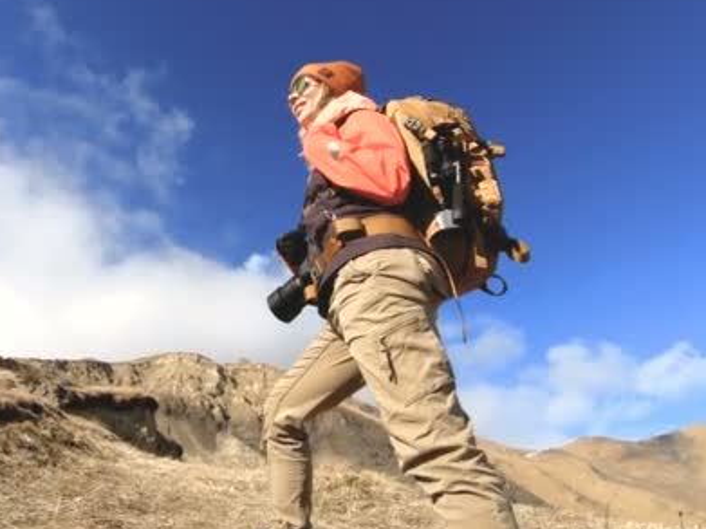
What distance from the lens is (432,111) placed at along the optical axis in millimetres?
3254

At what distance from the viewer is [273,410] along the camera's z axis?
3.68 m

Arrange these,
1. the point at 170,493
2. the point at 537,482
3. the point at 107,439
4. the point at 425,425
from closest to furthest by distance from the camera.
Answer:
the point at 425,425 → the point at 170,493 → the point at 107,439 → the point at 537,482

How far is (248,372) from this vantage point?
205ft

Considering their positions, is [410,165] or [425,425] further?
[410,165]

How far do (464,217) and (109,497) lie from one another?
5.39m

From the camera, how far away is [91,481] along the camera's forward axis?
26.4ft

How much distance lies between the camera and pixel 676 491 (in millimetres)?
81492

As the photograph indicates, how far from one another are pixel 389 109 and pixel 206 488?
20.0 ft

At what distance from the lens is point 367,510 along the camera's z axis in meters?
7.04

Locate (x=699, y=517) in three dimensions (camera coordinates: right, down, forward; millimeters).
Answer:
(3400, 2494, 7733)

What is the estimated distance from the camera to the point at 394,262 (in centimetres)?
283

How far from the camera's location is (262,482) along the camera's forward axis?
887cm

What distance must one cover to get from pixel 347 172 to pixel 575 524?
532cm

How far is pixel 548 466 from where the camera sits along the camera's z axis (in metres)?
82.5

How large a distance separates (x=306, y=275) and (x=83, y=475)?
19.9 ft

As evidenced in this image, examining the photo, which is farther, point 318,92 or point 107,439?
point 107,439

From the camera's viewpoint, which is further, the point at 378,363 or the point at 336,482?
the point at 336,482

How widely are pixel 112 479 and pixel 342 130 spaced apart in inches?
261

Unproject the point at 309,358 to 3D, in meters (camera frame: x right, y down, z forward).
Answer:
(-0.21, 0.46, 3.62)

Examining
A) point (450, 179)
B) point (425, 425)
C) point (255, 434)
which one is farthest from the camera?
point (255, 434)

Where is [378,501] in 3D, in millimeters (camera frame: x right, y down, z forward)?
(242, 2338, 7399)

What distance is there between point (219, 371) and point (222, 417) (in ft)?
22.2
